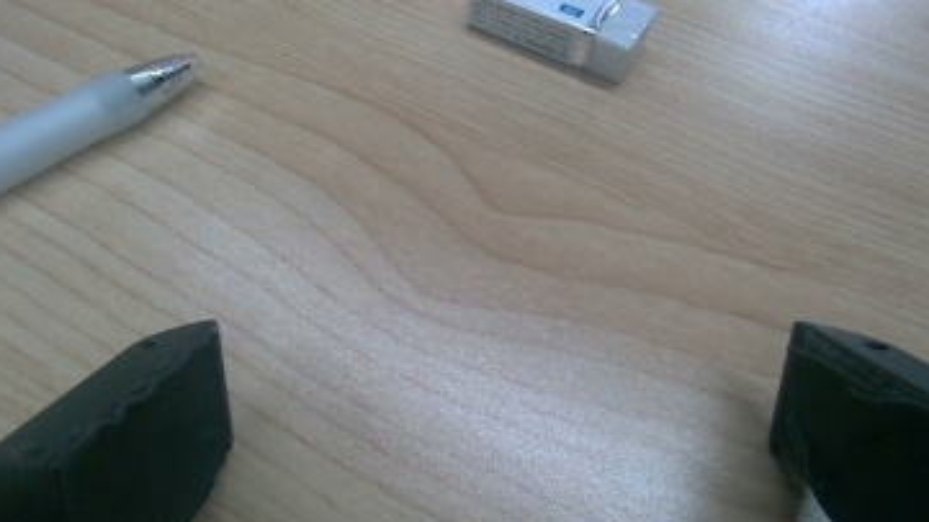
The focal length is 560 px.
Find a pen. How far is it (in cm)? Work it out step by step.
Location: (32, 127)
Edge pixels: (31, 111), (58, 164)
Span in pixels = √((58 - 31)² + (164 - 111)²) = 59 px
True span ≈ 1.2 cm
Depth = focal length × true span / span in pixels = 560 × 1.2 / 59 = 11.4 cm
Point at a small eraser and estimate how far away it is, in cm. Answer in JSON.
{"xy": [564, 29], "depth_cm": 13.1}
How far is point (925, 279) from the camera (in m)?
0.111
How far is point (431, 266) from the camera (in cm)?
11.3
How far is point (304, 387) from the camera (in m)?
0.102
